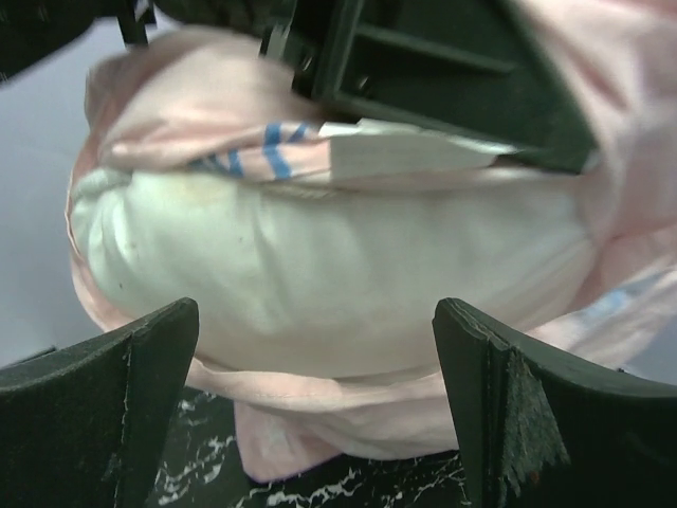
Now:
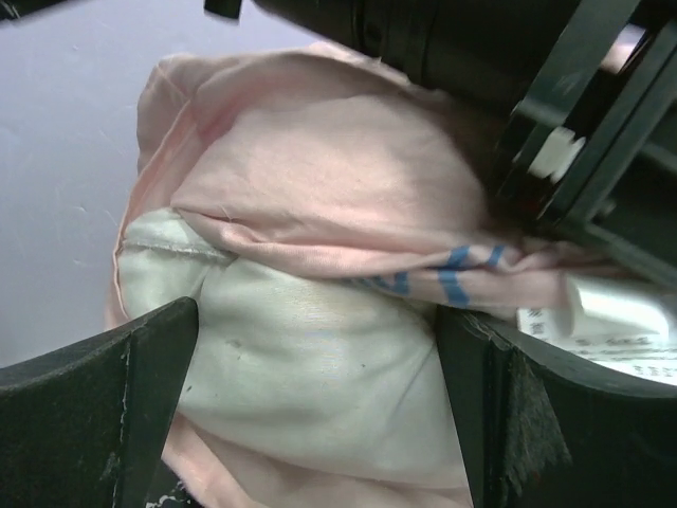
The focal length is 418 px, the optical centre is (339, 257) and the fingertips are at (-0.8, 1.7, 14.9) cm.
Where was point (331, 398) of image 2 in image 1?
[222, 270]
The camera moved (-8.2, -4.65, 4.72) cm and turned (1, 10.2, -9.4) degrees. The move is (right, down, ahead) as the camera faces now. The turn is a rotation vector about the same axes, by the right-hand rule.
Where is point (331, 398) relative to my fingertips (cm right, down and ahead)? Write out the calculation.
Same point in image 1: (222, 270)
Lens distortion: small
Without the rotation = (222, 270) rotated by (-1, -10.2, 9.4) degrees = (136, 251)
Parallax in x = 136 - 331 = -195 px
Pixels from centre = 136 - 339 = -203 px
Depth = (focal length * move right - pixels from centre * move ahead) / parallax = (418 * (-8.2) - (-203) * 4.72) / (-195) = (-3427.6 - (-958.16)) / (-195) = -2469.44 / (-195) = 12.7 cm
Right of the camera = (x - centre x) * depth / focal length = (331 - 339) * 12.7 / 418 = -0.2 cm
Down from the camera = (y - centre y) * depth / focal length = (398 - 257) * 12.7 / 418 = 4.3 cm
Offset = (right, down, depth) - fingertips = (-0.2, 4.3, 12.7) - (-0.8, 1.7, 14.9) = (0.6, 2.6, -2.2) cm
If I closed now, would that point be between the fingertips? maybe
